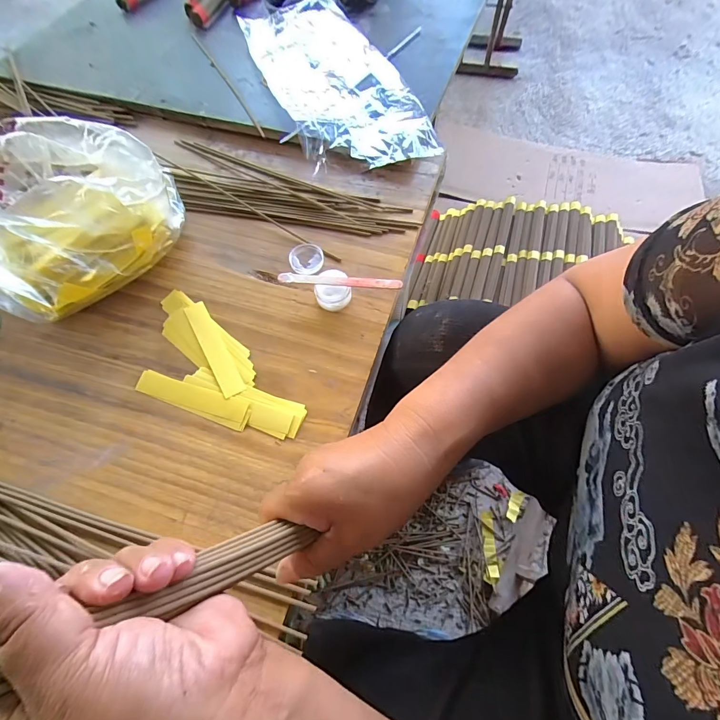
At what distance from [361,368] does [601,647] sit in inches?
9.71

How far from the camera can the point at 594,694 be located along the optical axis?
0.178m

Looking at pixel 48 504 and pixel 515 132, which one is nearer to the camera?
pixel 48 504

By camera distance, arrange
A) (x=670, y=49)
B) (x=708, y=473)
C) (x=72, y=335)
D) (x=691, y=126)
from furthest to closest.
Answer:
1. (x=670, y=49)
2. (x=691, y=126)
3. (x=72, y=335)
4. (x=708, y=473)

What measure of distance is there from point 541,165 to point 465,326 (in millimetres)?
986

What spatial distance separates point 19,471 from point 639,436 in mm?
460

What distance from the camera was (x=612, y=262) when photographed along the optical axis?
0.261 m

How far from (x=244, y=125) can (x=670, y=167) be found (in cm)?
116.4

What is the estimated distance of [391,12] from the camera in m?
0.608

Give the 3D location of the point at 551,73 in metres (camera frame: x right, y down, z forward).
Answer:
(0.643, -0.963, 1.233)

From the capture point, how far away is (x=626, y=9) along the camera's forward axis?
142.2 centimetres

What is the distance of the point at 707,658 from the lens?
0.135m

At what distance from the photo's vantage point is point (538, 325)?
0.260 m

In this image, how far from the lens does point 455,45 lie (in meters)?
0.535

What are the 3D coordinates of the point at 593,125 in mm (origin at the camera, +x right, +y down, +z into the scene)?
(711, -713, 1117)

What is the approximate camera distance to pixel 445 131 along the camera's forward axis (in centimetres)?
109.0

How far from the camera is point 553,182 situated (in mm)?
1012

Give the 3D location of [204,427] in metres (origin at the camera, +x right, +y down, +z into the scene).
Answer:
(-0.140, 0.060, 0.329)

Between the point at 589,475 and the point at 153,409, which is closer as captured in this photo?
the point at 589,475

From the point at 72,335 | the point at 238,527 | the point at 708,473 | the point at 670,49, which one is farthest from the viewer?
the point at 670,49

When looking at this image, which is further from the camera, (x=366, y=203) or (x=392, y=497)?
(x=366, y=203)

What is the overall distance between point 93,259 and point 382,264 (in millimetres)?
292

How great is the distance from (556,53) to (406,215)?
1389 millimetres
